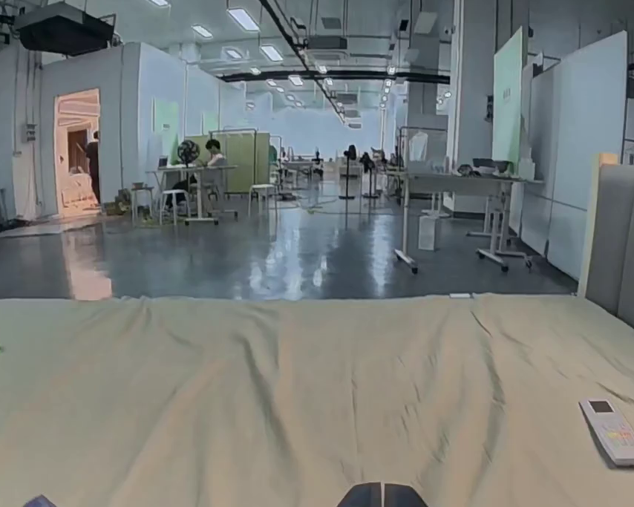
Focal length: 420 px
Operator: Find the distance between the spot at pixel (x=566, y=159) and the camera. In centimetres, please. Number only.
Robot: 286.9
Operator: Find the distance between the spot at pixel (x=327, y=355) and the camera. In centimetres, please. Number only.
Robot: 68.9
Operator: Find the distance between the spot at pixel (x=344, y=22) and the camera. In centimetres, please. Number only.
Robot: 734.0
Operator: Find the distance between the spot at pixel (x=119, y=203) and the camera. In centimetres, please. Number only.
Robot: 667.1
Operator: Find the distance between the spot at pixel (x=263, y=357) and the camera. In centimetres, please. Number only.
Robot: 69.2
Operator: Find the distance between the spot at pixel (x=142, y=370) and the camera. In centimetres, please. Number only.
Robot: 65.2
